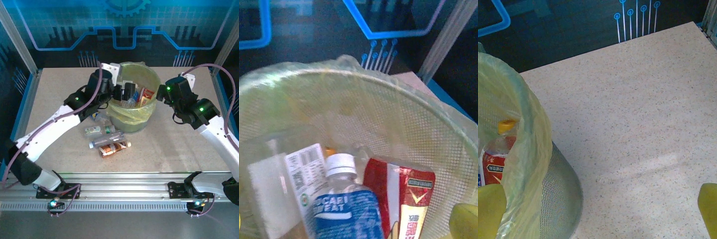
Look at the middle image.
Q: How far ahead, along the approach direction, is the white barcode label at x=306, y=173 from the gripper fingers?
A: The forward offset of the white barcode label at x=306, y=173 from the gripper's fingertips along the approach axis is 11.2 cm.
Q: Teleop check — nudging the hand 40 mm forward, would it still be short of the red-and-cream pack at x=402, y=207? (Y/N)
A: Y
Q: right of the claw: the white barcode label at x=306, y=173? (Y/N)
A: N
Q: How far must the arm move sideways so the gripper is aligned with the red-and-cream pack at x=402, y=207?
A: Compared with the fingertips, the red-and-cream pack at x=402, y=207 sits off to the side by 5.7 cm to the right.
